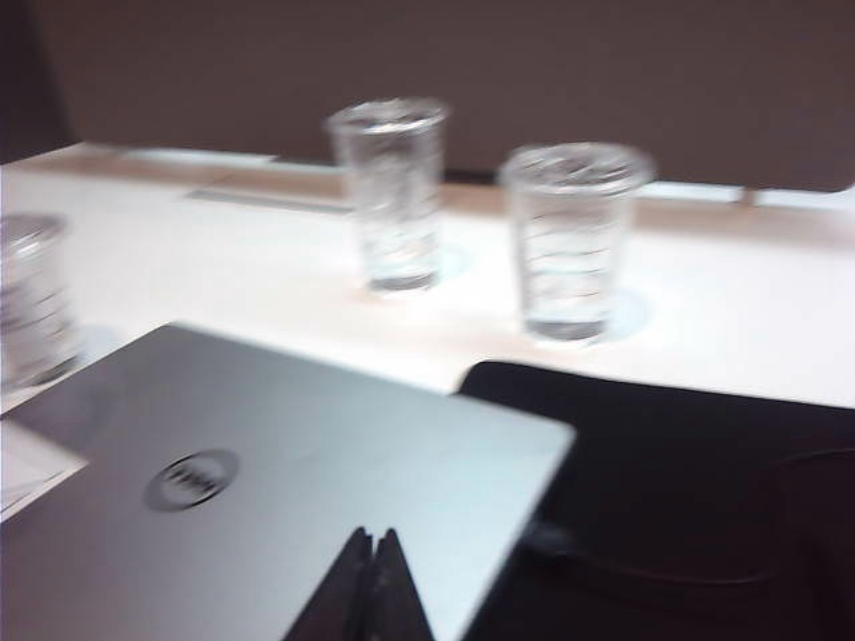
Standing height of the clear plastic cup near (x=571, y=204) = 12.7 cm
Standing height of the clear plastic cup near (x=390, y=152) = 14.9 cm
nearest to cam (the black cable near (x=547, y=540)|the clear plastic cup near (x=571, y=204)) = the black cable
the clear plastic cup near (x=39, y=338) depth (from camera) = 41.8 cm
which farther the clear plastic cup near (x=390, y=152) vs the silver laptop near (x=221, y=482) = the clear plastic cup
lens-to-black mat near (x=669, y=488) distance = 30.4 cm
